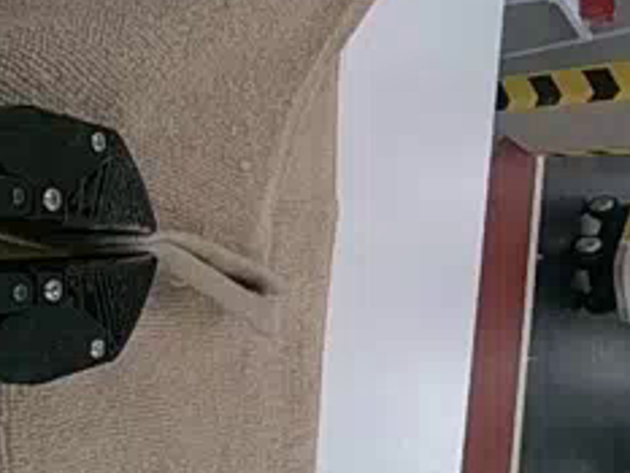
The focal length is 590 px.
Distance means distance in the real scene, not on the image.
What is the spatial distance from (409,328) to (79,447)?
0.761ft

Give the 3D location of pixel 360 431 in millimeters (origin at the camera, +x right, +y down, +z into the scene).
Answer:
(29, 120, 358)

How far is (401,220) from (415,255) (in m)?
0.031

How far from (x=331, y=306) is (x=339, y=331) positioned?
1.7 cm

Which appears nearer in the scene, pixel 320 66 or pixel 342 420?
pixel 320 66

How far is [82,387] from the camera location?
0.726 ft

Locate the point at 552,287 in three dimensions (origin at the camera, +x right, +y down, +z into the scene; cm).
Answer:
(133.2, 28.7, 319.5)

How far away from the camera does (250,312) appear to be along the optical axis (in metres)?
0.264

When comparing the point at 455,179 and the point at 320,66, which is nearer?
the point at 320,66

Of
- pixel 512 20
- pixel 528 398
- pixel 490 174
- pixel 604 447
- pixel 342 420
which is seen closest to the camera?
pixel 342 420

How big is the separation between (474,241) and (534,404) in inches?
114.82

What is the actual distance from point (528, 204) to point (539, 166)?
0.750 feet

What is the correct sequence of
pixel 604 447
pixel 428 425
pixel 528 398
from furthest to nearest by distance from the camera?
pixel 604 447, pixel 528 398, pixel 428 425

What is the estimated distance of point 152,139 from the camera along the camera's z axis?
229mm

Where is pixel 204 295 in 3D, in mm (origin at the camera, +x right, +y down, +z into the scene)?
(-46, 25, 252)

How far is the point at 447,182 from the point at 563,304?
3.256 meters

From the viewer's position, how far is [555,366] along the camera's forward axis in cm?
328.0

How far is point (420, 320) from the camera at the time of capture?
406mm

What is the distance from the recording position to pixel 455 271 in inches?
17.42

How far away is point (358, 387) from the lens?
35.2 cm

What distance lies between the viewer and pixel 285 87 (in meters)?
0.271

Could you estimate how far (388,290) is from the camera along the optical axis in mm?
374

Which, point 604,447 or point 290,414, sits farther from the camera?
point 604,447
